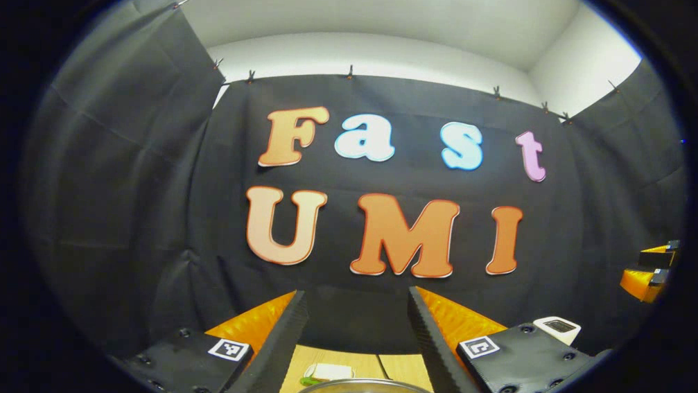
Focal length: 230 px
[request] Depth comparison between the spot at pixel 412,98 and the spot at pixel 469,229: which is farther? Reply in plain English.
[reply] Between the spot at pixel 412,98 and the spot at pixel 469,229, the object deeper in the scene is the spot at pixel 412,98.
[request] Does the spot at pixel 370,147 sit beyond the 90 cm mark from the camera? (Y/N)
[reply] N
[request] What's the camera's distance to the spot at pixel 529,110? Reply in plain English.
[reply] The estimated depth of the spot at pixel 529,110 from the camera is 58.5 cm.
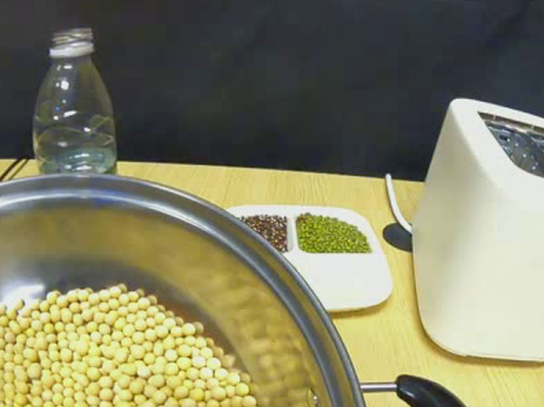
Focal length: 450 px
[request] Depth comparison between the white toaster at 526,234 and the spot at pixel 223,4: which is farther? Reply in plain English.
[reply] Between the white toaster at 526,234 and the spot at pixel 223,4, the object deeper in the scene is the spot at pixel 223,4.
[request] Does the spot at pixel 305,211 sit beyond the 20 cm mark from the camera? (Y/N)
[reply] Y
[request] What's the camera's distance to the spot at pixel 222,101? Reply in plain English.
[reply] The estimated depth of the spot at pixel 222,101 from the camera is 61.2 cm.
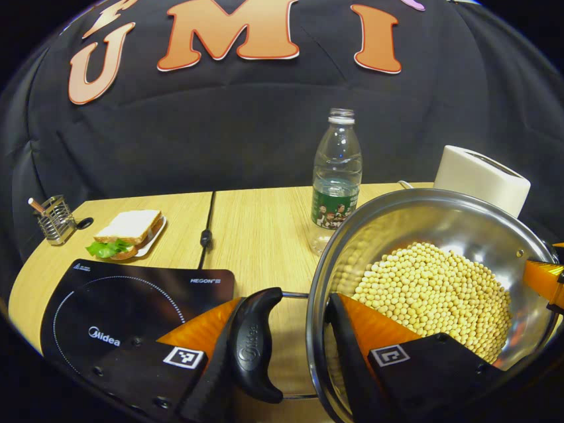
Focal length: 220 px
[request] Depth comparison between the plate at 147,246 and the black side handle at 256,345: which is farther? Reply in plain English.
[reply] Between the plate at 147,246 and the black side handle at 256,345, the object deeper in the scene is the plate.
[request] Does the plastic bottle at 336,182 sit beyond the 10 cm mark from the camera? (Y/N)
[reply] Y
[request] What's the camera's distance to the spot at pixel 243,187? Reply in plain English.
[reply] The estimated depth of the spot at pixel 243,187 from the camera is 64.4 cm.
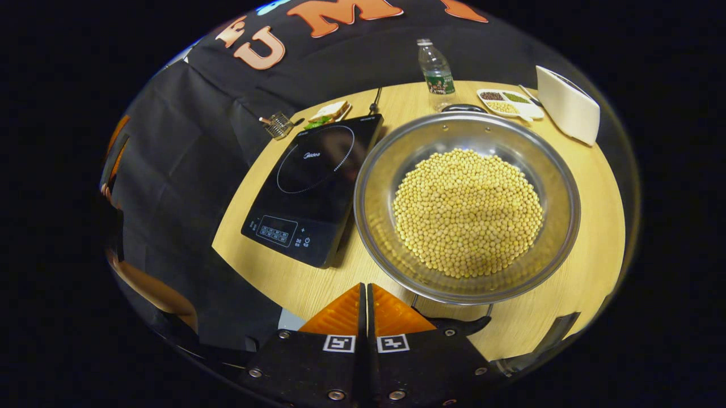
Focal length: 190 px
[request] Depth comparison between the steel pot at 366,192 and the sandwich plate at 329,111: which is farther? Reply in plain English.
[reply] Between the steel pot at 366,192 and the sandwich plate at 329,111, the object deeper in the scene is the sandwich plate.
[request] Does the spot at pixel 480,145 sit beyond the 40 cm mark from the camera? (Y/N)
[reply] N
[request] What's the camera's distance to the black induction cooktop at 317,187? Reply in plain English.
[reply] The estimated depth of the black induction cooktop at 317,187 from the camera is 27.4 cm.
